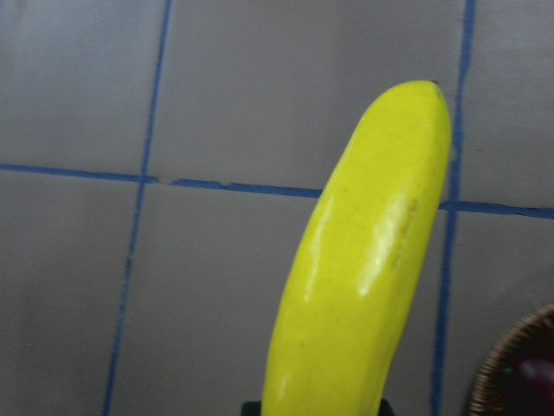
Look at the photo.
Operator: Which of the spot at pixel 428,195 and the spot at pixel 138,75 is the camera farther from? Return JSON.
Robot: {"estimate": "spot at pixel 138,75"}
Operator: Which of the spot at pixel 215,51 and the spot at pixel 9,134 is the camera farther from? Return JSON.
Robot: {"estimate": "spot at pixel 9,134"}
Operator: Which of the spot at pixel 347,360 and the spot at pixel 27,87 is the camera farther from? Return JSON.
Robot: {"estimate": "spot at pixel 27,87"}
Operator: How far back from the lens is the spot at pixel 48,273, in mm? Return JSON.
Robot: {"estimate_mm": 602}
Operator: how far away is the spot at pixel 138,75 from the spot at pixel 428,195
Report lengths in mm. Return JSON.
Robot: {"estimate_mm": 545}
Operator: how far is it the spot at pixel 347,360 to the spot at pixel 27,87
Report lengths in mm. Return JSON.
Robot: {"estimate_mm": 753}
